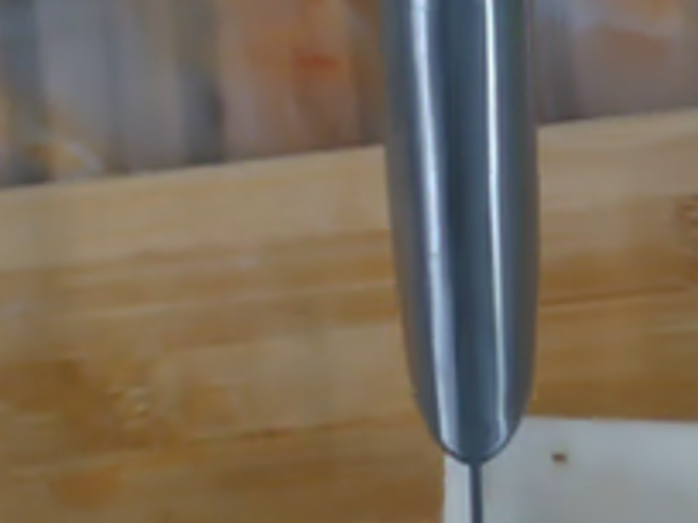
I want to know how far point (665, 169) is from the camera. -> around 32.4 centimetres
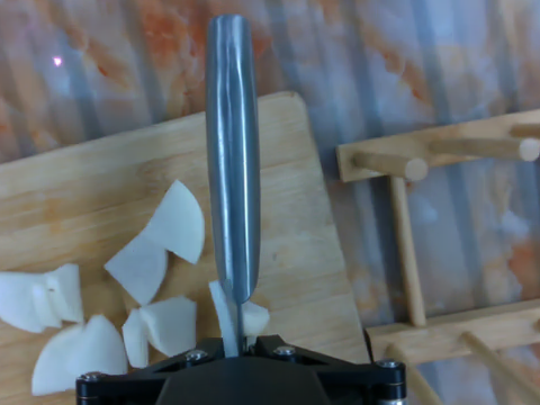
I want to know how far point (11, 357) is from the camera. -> around 28.5 centimetres
